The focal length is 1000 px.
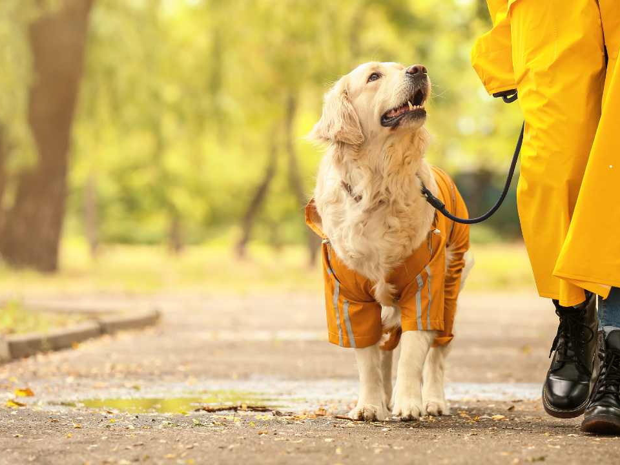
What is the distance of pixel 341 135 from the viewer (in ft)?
14.7

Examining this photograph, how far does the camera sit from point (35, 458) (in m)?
3.26

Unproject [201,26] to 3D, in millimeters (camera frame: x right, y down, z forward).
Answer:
(-2510, -4763, 23046)

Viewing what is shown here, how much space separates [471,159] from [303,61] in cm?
1330

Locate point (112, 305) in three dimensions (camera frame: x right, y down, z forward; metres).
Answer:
(-2.47, 0.91, 12.53)

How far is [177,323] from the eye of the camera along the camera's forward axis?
1047cm

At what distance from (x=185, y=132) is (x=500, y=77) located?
19359 millimetres

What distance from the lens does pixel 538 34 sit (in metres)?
3.87

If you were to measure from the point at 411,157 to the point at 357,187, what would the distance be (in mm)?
287

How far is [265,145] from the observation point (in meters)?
30.1

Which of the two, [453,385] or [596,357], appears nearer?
[596,357]

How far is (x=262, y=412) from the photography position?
4508 millimetres

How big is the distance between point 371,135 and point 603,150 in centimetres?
123

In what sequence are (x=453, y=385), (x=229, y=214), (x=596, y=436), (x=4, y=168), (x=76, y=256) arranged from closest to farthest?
(x=596, y=436) → (x=453, y=385) → (x=4, y=168) → (x=76, y=256) → (x=229, y=214)

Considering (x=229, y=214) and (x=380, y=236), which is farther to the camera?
(x=229, y=214)

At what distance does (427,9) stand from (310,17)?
3593 millimetres

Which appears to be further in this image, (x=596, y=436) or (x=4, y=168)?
(x=4, y=168)

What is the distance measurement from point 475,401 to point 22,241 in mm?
14308

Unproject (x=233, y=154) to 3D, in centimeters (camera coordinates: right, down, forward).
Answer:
(-243, -247, 3167)

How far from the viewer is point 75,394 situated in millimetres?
5254

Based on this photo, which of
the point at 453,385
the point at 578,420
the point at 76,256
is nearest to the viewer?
the point at 578,420

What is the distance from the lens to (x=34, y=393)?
5.25 m

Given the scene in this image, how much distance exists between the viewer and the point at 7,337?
7.16 meters
